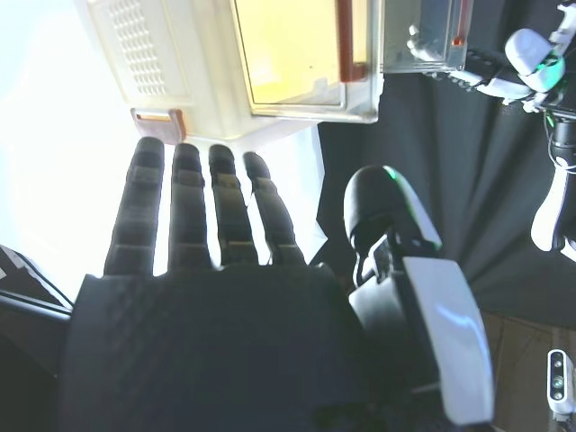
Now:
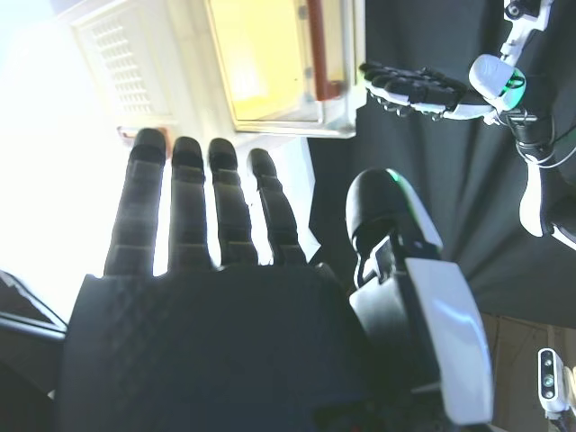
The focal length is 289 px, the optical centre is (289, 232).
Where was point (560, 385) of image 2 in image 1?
[569, 387]
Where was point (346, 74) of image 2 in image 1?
[373, 55]
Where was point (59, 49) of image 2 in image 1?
[74, 27]
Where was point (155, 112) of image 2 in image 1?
[170, 93]
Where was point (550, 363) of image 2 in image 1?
[560, 364]
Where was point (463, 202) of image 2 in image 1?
[474, 199]
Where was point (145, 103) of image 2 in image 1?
[160, 84]
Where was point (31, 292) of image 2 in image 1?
[40, 274]
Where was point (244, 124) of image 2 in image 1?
[261, 108]
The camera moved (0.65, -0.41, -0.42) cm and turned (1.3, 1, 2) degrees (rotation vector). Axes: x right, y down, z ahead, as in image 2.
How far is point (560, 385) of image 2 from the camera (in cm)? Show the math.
In image 1: (569, 387)
Lens distortion: too large to triangulate
Depth ≈ 29.7 cm
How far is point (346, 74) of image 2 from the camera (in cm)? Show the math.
In image 1: (373, 55)
Lens distortion: small
With the camera's turn undone = (373, 55) rotated by (-1.3, -1, -2) degrees = (360, 62)
Parallax in x = 360 - 346 = 14 px
Pixels from centre = 360 - 289 = 71 px
Depth = (focal length * move right - pixels from centre * move ahead) / parallax = (289 * 0.65 - 71 * (-0.42)) / 14 = (187.85 - (-29.82)) / 14 = 217.67 / 14 = 15.5 cm
